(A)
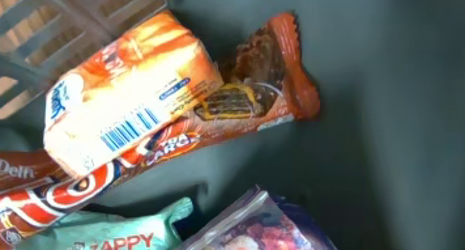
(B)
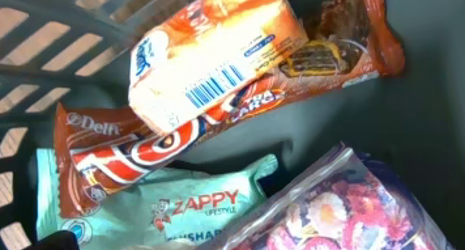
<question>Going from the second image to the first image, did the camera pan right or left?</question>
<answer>Right</answer>
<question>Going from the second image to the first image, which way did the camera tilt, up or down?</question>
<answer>Up</answer>
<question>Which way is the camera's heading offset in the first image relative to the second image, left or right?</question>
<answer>Right</answer>
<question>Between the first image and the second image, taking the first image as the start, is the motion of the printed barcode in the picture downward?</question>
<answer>No</answer>
